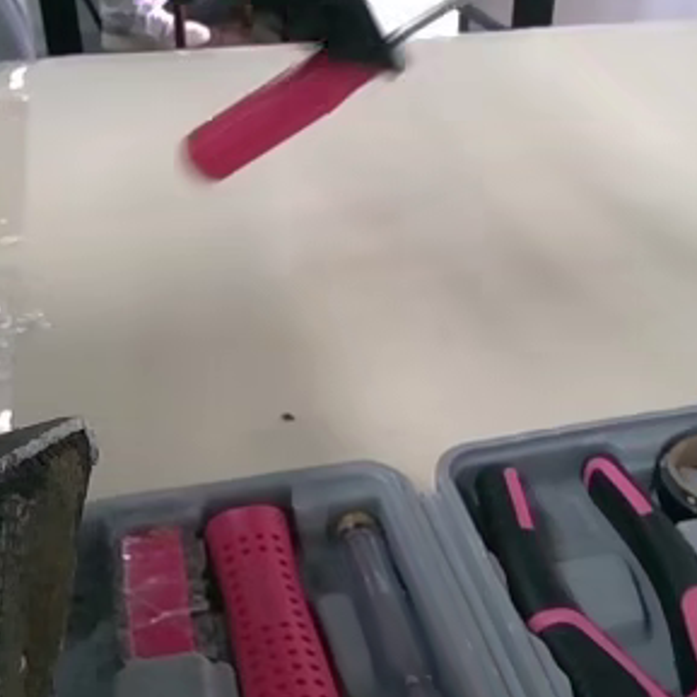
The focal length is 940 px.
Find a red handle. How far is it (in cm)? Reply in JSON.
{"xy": [305, 95], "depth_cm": 34.3}
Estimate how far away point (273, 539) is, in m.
0.26
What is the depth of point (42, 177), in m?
0.51
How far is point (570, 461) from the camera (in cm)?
28.7
